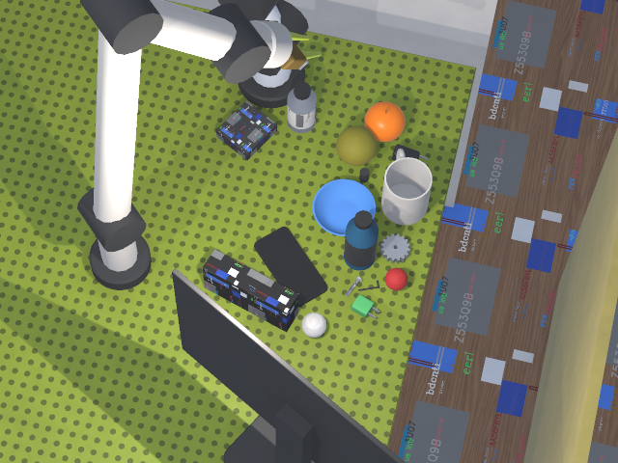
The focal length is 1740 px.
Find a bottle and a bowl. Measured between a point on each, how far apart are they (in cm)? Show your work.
Bottle: pixel (360, 241), depth ≈ 294.3 cm
Bowl: pixel (341, 204), depth ≈ 309.5 cm
Offset across the image ≈ 7.1 cm
Depth offset = 309.5 - 294.3 = 15.2 cm
Distance = sqrt(offset across the image^2 + depth offset^2) = sqrt(7.1^2 + 15.2^2) = 16.8 cm
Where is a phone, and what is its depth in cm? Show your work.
Location: (291, 264)
Edge pixels: (268, 235), (312, 298)
Apparent span = sqrt((312 - 268)^2 + (298 - 235)^2) = 77 px
Real span ≈ 14.2 cm
Depth = focal length * real span / apparent span = 1740 * 14.2 / 77 = 320.9 cm
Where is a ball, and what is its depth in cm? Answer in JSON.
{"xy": [396, 279], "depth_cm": 299.9}
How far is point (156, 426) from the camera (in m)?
2.920
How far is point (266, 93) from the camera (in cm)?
315.2
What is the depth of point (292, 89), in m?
3.157
